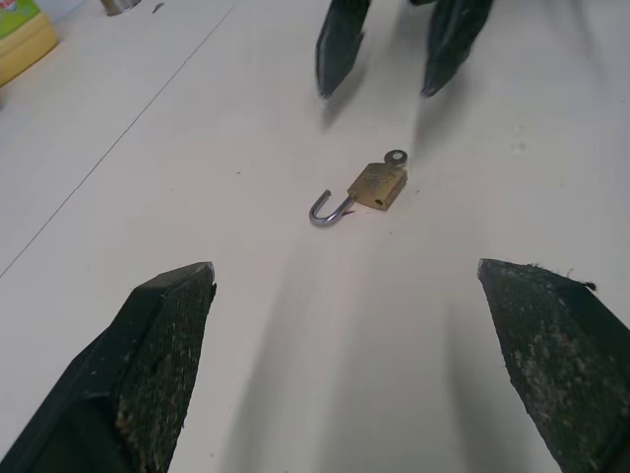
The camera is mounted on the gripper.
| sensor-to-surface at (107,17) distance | 21.0 in |
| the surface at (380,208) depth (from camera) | 7.4 in |
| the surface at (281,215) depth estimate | 8.3 in |
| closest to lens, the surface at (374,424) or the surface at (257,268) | The surface at (374,424) |
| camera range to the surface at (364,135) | 8.9 in |
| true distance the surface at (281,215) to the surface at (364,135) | 2.7 in |
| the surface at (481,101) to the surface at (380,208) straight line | 3.5 in |
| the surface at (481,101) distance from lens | 8.3 in |
